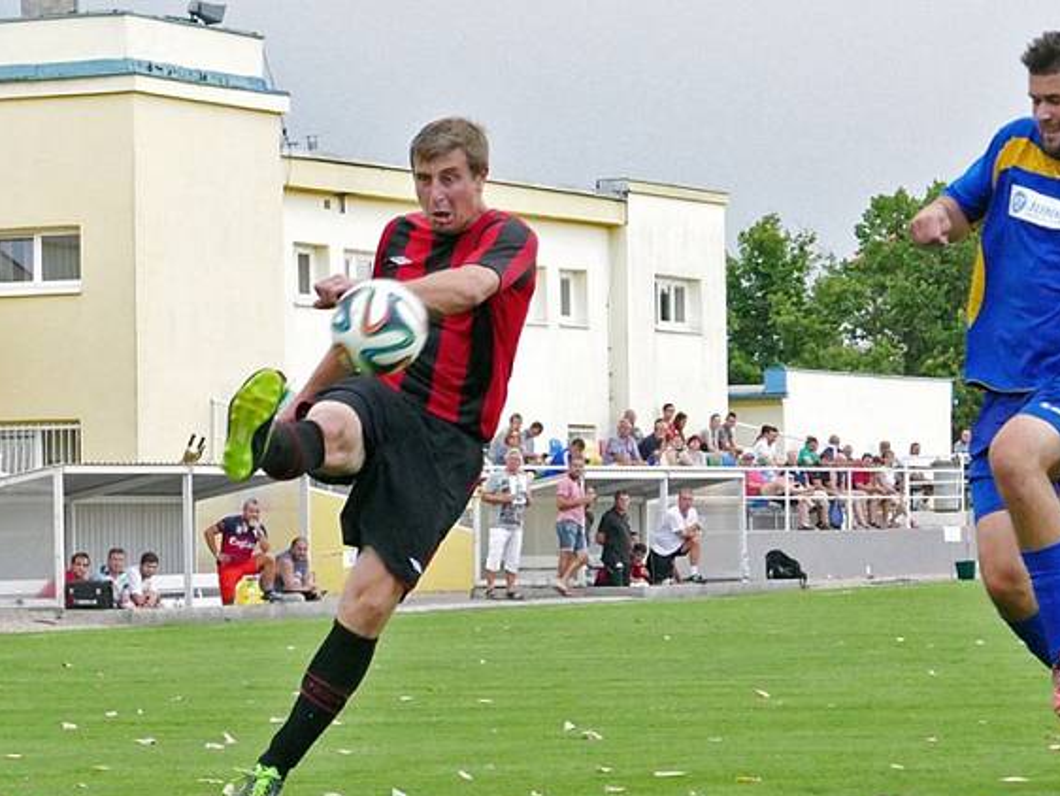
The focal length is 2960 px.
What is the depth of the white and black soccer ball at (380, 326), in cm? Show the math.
Endpoints: (330, 326), (429, 326)
Real span ≈ 29.5 cm
Span in pixels = 429 - 330 = 99 px
Distance = focal length × real span / span in pixels = 2960 × 29.5 / 99 = 882.0 cm
